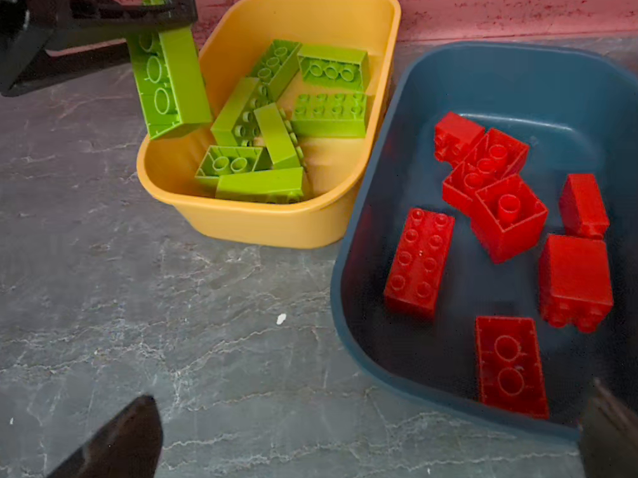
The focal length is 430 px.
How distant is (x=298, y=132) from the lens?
0.37 metres

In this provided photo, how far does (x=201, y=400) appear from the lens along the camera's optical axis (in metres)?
0.28

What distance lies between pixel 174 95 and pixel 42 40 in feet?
0.23

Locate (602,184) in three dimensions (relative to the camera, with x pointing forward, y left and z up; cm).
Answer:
(28.6, -20.4, 3.7)

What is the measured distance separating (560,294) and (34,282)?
368 millimetres

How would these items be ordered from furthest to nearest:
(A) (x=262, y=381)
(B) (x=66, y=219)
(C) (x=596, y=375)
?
(B) (x=66, y=219) → (A) (x=262, y=381) → (C) (x=596, y=375)

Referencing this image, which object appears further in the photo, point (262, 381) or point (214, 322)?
point (214, 322)

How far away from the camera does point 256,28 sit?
41.2 centimetres

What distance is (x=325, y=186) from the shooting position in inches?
13.45

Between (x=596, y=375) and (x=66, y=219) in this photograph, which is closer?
(x=596, y=375)

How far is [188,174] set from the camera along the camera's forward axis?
34.5 cm

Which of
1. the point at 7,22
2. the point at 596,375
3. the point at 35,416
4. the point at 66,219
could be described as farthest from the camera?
the point at 66,219

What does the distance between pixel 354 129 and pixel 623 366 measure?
239 millimetres

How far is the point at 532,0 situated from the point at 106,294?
0.45m

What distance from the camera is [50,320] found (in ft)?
1.10

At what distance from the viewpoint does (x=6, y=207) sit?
40.4cm

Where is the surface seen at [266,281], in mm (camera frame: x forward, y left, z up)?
(313, 35, -25)

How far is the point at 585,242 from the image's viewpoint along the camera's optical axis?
9.47 inches

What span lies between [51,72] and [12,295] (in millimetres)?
205

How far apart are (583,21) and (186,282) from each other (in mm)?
442

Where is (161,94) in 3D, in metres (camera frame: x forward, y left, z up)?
(0.234, 0.084, 0.074)

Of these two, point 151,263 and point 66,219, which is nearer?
point 151,263

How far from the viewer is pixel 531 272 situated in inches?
10.69
